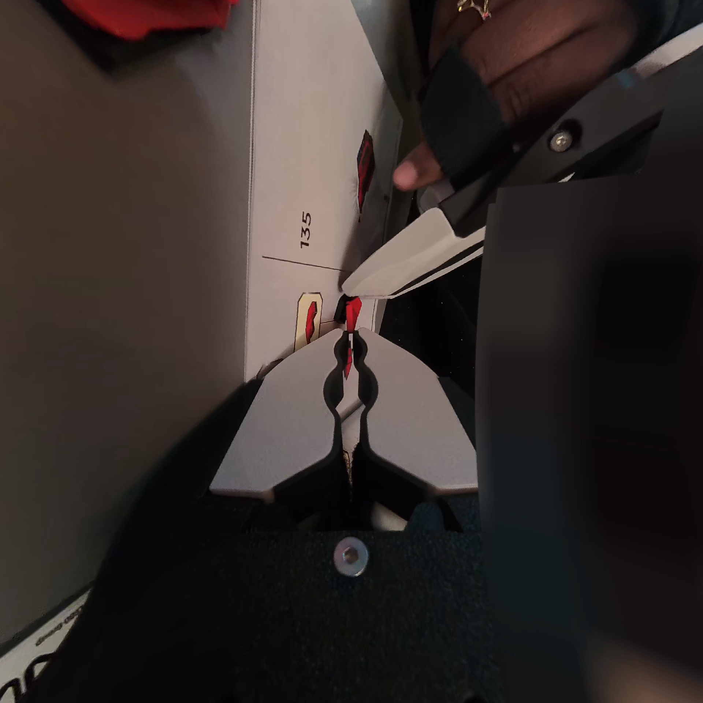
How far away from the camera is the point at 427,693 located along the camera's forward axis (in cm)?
3.7

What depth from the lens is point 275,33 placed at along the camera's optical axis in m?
0.080

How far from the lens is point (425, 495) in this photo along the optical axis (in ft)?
0.209

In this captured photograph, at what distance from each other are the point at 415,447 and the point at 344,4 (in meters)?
0.153

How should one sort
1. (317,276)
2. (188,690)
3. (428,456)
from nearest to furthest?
(188,690) → (428,456) → (317,276)

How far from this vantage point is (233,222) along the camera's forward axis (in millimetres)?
80

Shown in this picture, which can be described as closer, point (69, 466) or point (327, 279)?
point (69, 466)

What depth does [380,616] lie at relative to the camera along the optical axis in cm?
4.3

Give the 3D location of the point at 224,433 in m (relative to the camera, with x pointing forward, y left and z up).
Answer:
(0.078, 0.033, -0.022)

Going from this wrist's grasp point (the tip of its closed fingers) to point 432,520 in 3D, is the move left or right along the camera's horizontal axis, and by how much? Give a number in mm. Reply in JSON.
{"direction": "right", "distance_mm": 16}

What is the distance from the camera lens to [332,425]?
3.12 inches

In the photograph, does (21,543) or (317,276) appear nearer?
(21,543)

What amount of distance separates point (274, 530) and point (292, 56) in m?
0.126

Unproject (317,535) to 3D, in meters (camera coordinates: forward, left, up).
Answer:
(0.053, 0.006, -0.033)

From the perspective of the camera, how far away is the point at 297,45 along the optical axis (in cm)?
8.9

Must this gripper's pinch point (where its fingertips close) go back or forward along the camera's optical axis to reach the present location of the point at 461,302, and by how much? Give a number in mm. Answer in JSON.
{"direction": "forward", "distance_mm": 125}

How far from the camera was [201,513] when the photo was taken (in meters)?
0.060

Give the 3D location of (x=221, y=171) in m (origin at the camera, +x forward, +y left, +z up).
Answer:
(0.073, 0.032, 0.045)

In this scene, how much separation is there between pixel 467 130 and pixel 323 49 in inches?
2.21

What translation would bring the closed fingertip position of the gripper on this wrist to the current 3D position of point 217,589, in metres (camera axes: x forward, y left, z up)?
(-0.098, 0.021, -0.046)

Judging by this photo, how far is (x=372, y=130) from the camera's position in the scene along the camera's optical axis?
0.480 ft

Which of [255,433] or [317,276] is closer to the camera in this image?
[255,433]

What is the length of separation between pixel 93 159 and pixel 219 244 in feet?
0.094

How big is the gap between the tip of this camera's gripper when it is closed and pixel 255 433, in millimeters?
78

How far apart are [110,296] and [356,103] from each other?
0.423 feet

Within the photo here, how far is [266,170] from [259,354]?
56 millimetres

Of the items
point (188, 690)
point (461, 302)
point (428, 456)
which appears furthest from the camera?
point (461, 302)
